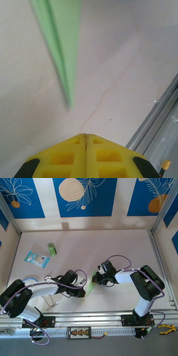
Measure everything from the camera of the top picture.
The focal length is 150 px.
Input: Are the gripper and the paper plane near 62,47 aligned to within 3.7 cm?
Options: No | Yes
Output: No
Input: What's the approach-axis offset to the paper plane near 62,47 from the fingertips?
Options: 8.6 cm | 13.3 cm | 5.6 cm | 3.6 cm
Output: 3.6 cm
